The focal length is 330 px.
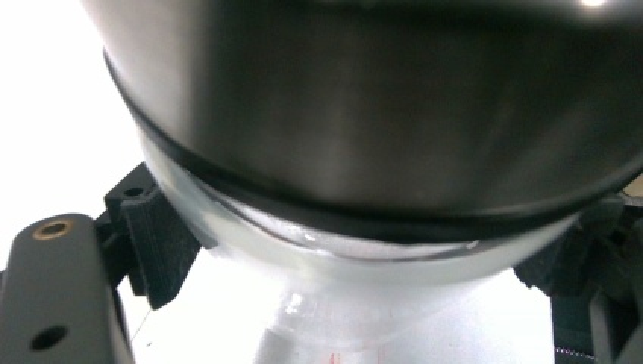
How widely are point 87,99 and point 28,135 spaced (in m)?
0.043

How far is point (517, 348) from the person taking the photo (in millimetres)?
170

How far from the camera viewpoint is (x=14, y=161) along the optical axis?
20.3 centimetres

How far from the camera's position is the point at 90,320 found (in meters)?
0.050

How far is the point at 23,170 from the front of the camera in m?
0.200

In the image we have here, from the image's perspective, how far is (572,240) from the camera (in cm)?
7.2

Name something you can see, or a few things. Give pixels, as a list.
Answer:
- metal lid (378, 106)

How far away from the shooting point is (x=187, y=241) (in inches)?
3.51

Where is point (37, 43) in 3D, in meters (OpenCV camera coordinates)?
(-0.229, -0.112, 0.263)

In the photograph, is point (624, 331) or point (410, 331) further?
point (410, 331)

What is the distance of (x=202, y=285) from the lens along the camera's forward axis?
173mm

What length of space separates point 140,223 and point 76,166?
0.578ft

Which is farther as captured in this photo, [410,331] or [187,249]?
[410,331]

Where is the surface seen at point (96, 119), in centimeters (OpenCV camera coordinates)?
(-15.6, -4.4, 22.6)

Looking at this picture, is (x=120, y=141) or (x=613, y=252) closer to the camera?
(x=613, y=252)

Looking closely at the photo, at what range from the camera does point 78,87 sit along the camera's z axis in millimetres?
241

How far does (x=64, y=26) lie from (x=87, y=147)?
14.4 cm
